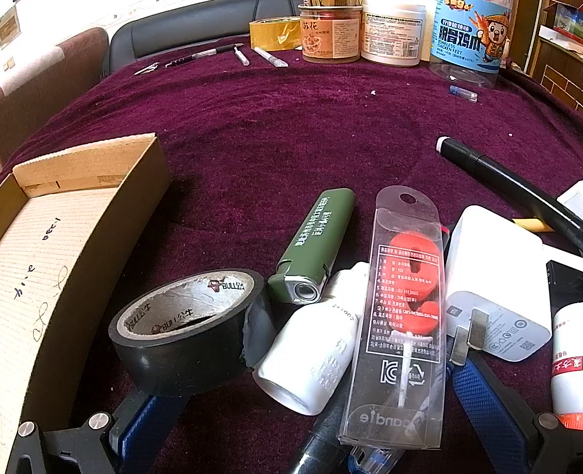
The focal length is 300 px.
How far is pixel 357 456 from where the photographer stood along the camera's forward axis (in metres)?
0.07

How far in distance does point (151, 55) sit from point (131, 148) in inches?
55.68

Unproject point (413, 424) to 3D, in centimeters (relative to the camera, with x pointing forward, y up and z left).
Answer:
(6.6, -5.1, -3.3)

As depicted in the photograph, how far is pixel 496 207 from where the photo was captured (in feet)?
0.51

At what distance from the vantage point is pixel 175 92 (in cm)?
32.5

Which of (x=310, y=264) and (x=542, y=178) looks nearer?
(x=310, y=264)

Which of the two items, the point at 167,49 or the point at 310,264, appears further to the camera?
the point at 167,49

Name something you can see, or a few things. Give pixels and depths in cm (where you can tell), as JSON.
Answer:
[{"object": "white charger", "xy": [493, 281], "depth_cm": 8.8}, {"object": "open cardboard box", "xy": [19, 291]}, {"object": "green lighter", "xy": [315, 244], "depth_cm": 11.7}, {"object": "long black marker", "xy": [528, 202], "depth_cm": 14.1}, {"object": "black tape roll", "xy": [187, 331], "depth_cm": 7.4}, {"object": "clear blister pack", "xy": [402, 326]}]

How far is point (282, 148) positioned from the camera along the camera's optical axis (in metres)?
0.21

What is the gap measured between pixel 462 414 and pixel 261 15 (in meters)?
1.45

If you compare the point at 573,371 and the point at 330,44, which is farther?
the point at 330,44

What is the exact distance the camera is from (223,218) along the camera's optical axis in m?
0.16

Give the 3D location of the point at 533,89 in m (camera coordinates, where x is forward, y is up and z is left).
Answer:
(0.268, 0.209, -0.307)

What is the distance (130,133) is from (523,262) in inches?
12.84

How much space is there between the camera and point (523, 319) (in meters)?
0.08

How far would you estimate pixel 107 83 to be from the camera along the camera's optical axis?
452 millimetres

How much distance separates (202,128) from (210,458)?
237 mm

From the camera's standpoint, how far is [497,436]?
58mm
